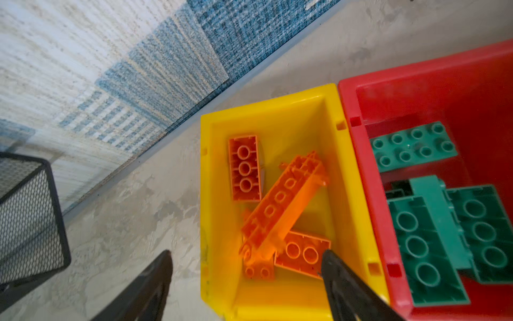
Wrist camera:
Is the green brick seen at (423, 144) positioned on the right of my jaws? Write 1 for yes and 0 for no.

1

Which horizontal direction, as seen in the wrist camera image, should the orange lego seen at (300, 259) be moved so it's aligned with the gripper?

Left

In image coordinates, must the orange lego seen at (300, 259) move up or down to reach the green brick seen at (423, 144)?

Up

